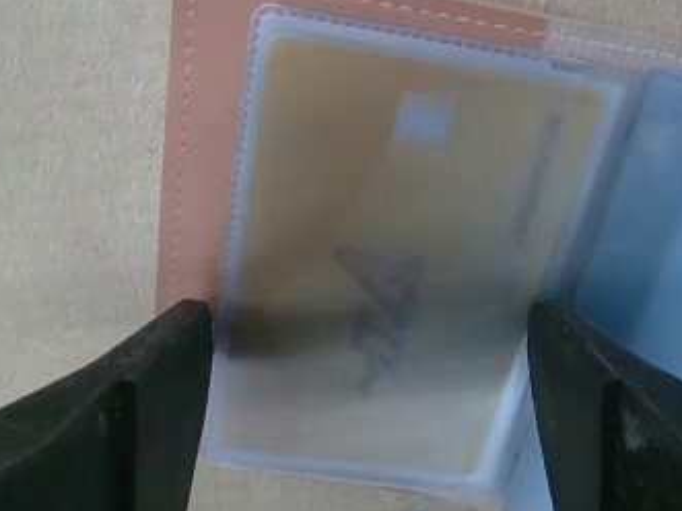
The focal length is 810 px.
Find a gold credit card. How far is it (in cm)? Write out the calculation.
Position in the image: (411, 186)
Endpoints: (232, 240), (544, 282)
Size in the image = sqrt((544 - 232)^2 + (282 - 240)^2) = 315 px
Actual size: about 5.9 cm
Distance from the camera = focal length * actual size / size in the image = 810 * 5.9 / 315 = 15.2 cm
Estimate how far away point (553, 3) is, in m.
0.13
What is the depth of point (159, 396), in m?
0.11
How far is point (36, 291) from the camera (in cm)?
16.4
